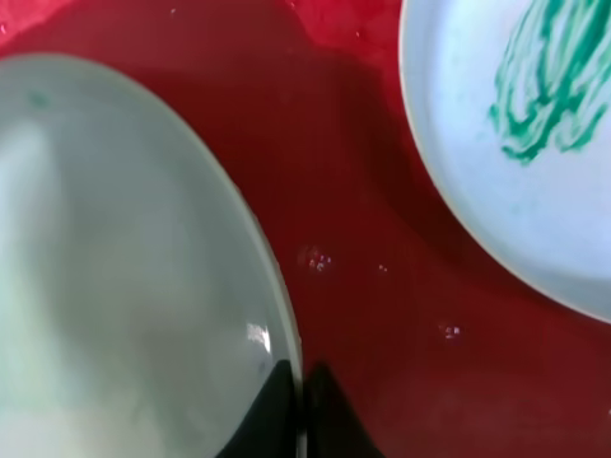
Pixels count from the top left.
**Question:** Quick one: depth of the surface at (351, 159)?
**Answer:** 16.2 cm

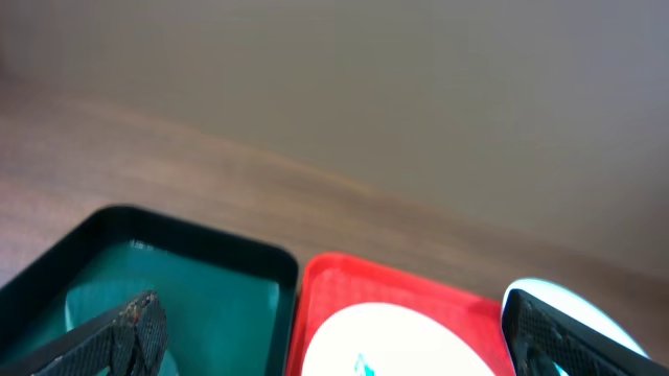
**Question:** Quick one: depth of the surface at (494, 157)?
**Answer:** 61.5 cm

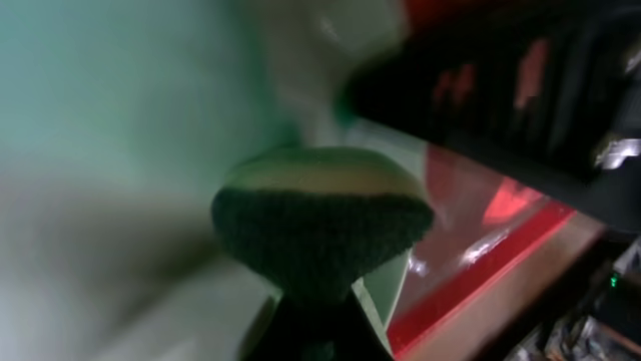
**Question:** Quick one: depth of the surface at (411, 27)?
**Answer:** 11.0 cm

